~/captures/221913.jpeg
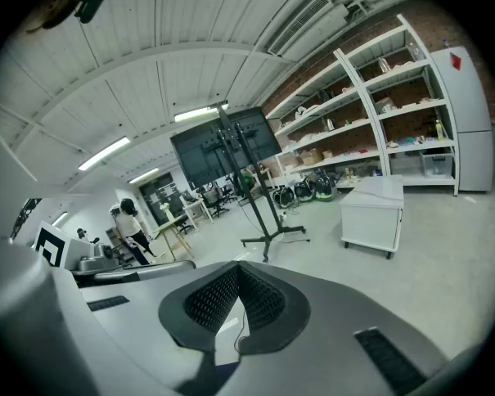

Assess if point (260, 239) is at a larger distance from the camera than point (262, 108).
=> no
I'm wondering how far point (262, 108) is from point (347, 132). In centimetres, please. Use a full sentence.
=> A string stretched from point (347, 132) to point (262, 108) would measure 241 centimeters.
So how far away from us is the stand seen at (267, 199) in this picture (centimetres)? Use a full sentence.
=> The camera sees the stand seen at (267, 199) at a depth of 147 centimeters.
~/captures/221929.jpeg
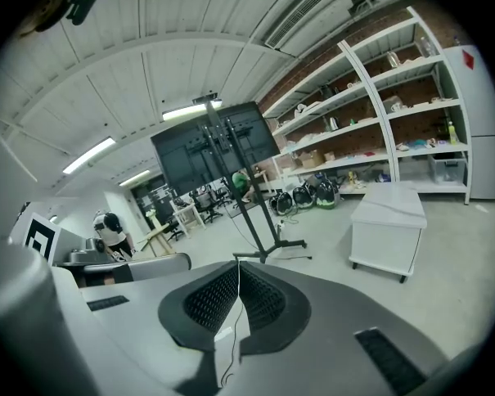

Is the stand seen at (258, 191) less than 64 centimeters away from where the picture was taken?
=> no
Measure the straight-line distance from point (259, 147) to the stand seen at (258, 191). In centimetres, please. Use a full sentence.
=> The distance separating point (259, 147) and the stand seen at (258, 191) is roughly 49 centimeters.
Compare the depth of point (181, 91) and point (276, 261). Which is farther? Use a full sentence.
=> In this photo, of point (181, 91) and point (276, 261), the more distant one is point (181, 91).
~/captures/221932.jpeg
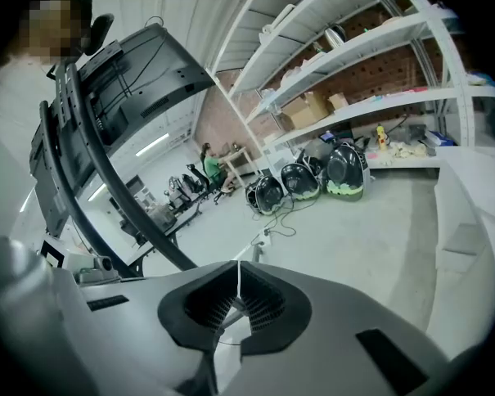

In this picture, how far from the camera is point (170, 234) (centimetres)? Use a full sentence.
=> From the lens, point (170, 234) is about 36 centimeters away.
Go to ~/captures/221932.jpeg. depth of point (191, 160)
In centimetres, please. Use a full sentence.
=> The estimated depth of point (191, 160) from the camera is 494 centimeters.
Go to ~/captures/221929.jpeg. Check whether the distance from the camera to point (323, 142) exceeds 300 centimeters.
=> no
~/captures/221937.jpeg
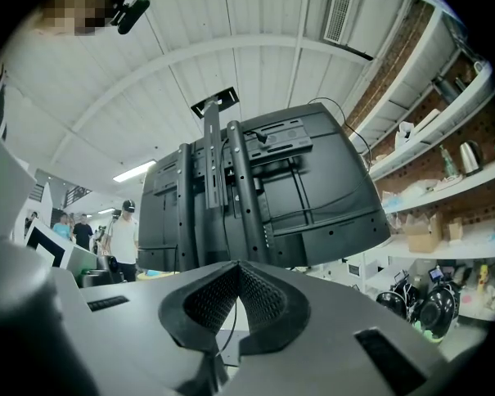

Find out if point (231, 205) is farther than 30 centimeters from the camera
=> yes
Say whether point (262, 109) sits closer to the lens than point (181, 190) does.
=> no
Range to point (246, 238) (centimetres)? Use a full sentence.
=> The scene depth at point (246, 238) is 30 centimeters.
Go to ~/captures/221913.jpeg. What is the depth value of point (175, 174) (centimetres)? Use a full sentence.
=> The z-distance from the camera to point (175, 174) is 469 centimeters.
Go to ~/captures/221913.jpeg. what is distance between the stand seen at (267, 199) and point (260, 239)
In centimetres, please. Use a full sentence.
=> Measured in 3D, the distance from the stand seen at (267, 199) to point (260, 239) is 53 centimeters.
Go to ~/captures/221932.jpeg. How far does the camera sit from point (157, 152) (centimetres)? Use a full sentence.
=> Along the camera's viewing axis, point (157, 152) is 427 centimeters out.
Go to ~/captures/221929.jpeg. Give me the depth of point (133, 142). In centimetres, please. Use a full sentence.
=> In camera coordinates, point (133, 142) has a depth of 215 centimeters.
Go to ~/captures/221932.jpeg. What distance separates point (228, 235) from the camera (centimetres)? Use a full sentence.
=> Point (228, 235) sits 145 centimeters from the camera.
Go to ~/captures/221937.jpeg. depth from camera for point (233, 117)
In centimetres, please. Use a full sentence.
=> From the lens, point (233, 117) is about 188 centimeters away.
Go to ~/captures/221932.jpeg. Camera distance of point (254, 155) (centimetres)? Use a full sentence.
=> Looking through the camera, point (254, 155) is about 300 centimeters away.
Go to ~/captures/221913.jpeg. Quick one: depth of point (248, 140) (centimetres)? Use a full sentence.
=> Along the camera's viewing axis, point (248, 140) is 145 centimeters out.
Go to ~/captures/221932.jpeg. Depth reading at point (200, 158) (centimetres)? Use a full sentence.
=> Seen from the camera, point (200, 158) lies at a depth of 284 centimeters.
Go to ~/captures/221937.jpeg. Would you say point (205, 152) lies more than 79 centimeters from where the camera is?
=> no
